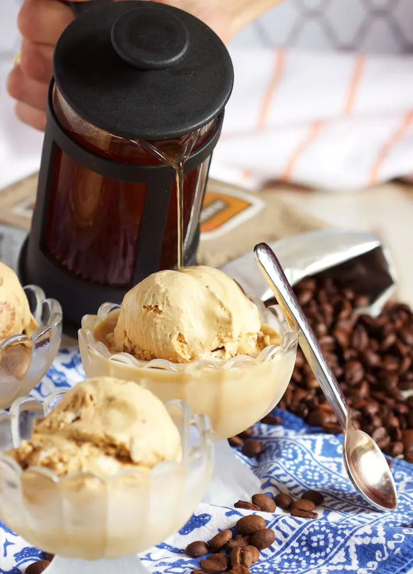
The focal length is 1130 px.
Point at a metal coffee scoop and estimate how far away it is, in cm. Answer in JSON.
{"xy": [355, 441], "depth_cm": 57.8}
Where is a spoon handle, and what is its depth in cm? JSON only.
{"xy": [302, 329], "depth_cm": 56.0}
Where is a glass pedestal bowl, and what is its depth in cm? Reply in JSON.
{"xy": [207, 391], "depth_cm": 52.6}
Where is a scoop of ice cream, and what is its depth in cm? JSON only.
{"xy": [102, 430], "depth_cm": 45.3}
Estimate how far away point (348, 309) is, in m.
0.77
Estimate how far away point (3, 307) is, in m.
0.56
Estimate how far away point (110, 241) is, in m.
0.64
